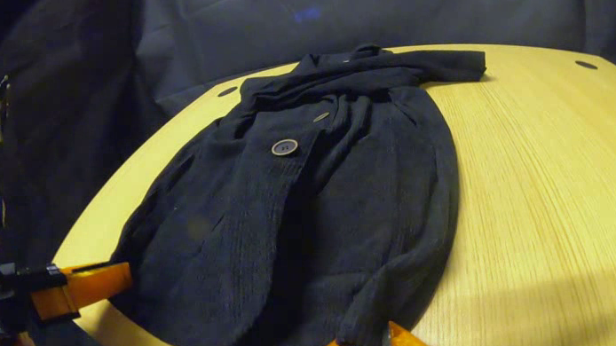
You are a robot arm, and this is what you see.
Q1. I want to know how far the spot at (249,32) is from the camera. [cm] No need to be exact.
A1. Roughly 86 centimeters

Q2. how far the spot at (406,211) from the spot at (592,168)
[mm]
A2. Roughly 182 millimeters

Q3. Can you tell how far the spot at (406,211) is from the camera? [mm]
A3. Roughly 185 millimeters

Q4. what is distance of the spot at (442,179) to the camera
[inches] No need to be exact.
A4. Roughly 8 inches

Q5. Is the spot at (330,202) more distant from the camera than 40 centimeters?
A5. No

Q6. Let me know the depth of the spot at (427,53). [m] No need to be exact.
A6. Roughly 0.36 meters

